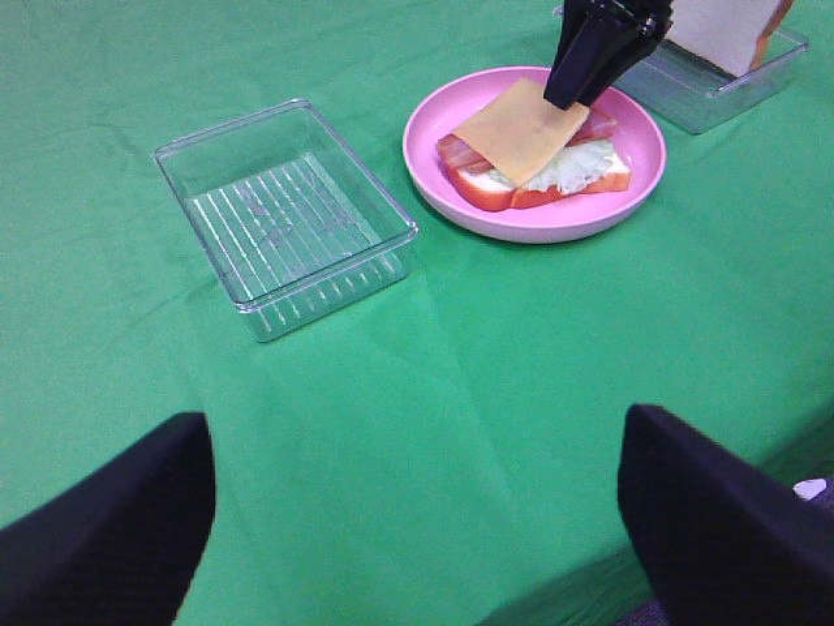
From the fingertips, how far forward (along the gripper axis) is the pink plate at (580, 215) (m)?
0.386 m
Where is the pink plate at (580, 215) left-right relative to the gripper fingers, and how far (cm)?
right: 13.5 cm
